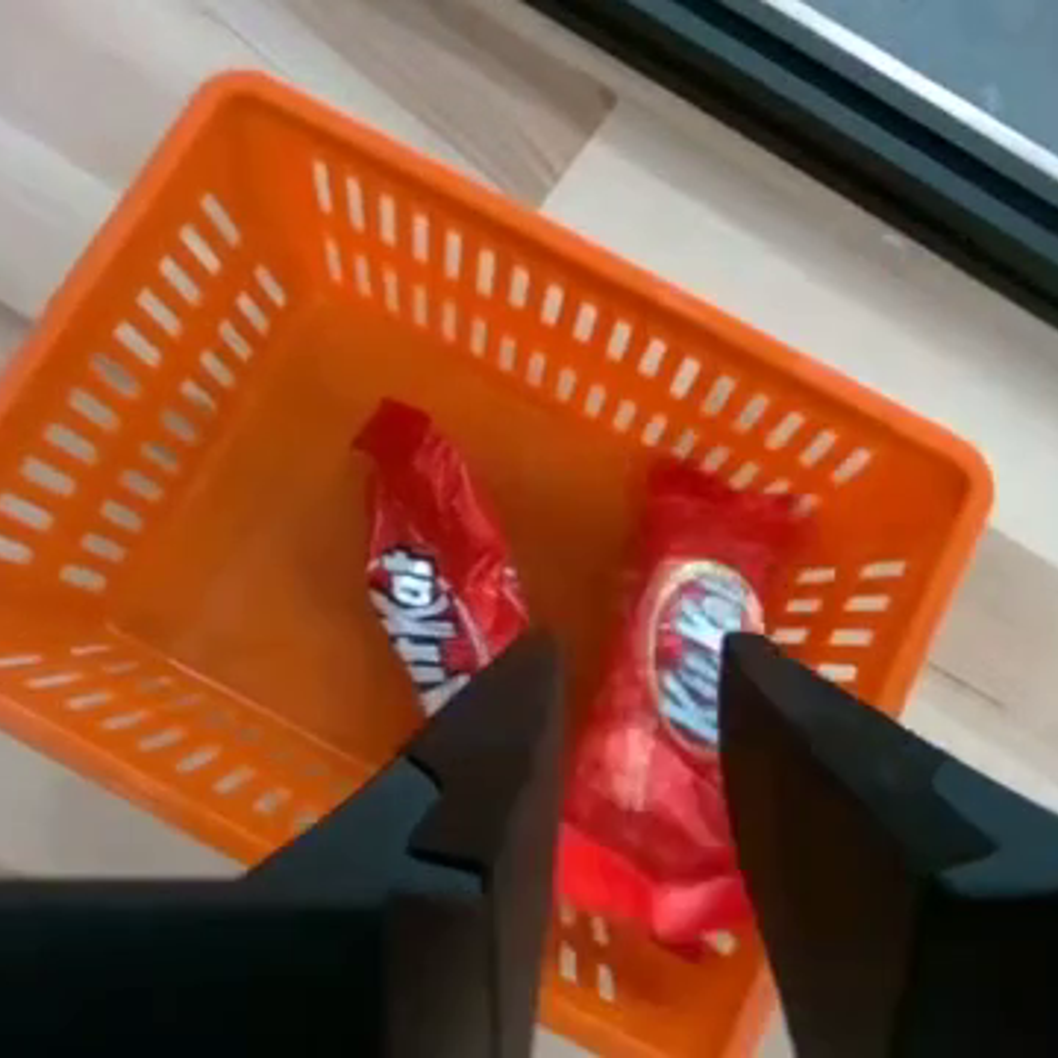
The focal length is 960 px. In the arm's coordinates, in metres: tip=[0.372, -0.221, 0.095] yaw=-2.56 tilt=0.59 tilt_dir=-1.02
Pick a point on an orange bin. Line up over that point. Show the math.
Orange bin: at (77, 468)
Spot straight below the gripper: (617, 710)
Offset right in the picture ≈ -0.099 m
Offset up in the picture ≈ 0.041 m
Picture right, in the arm's axes = (cos(yaw), sin(yaw)) = (cos(-2.56), sin(-2.56)) = (-0.836, -0.549)
Picture up, in the arm's axes = (-sin(yaw), cos(yaw)) = (0.549, -0.836)
Move = offset right * picture right + offset up * picture up = -0.099 * (-0.836, -0.549) + 0.041 * (0.549, -0.836) = (0.105, 0.020) m
Goal = tip + move = (0.372, -0.221) + (0.105, 0.020) = (0.477, -0.201) m
Length of the move = sqrt(0.105^2 + 0.020^2) = 0.107 m
Lined up before the move (within 0.02 m)? 0.107 >= 0.02, so no
